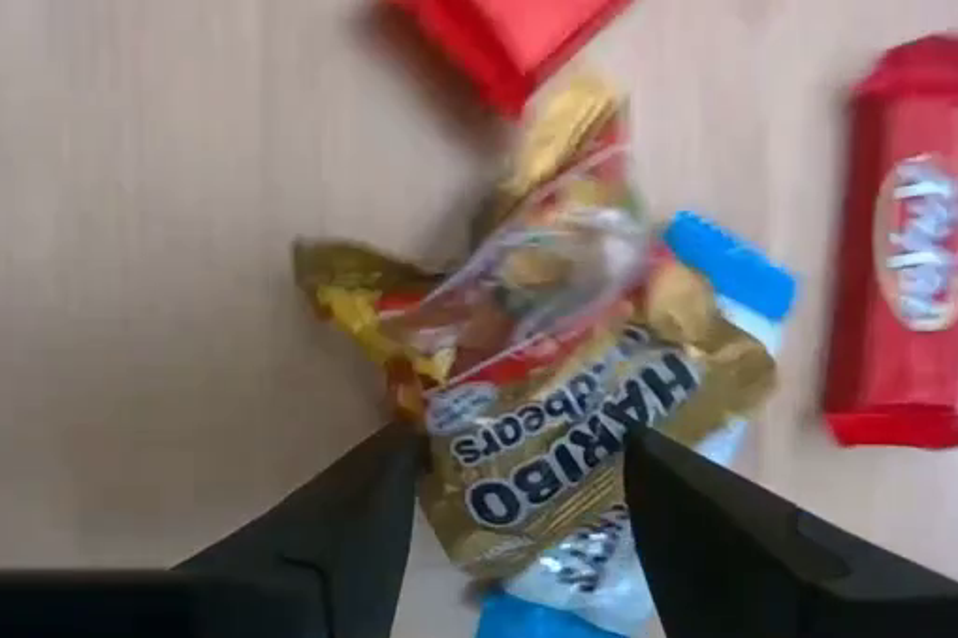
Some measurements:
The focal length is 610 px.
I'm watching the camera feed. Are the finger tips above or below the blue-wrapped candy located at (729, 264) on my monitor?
below
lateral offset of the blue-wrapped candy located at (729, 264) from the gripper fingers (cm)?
4.1 cm right
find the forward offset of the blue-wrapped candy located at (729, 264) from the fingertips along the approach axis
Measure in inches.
~1.0 in
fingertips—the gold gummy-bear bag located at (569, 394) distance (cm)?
~1.2 cm
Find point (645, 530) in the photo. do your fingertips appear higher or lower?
higher
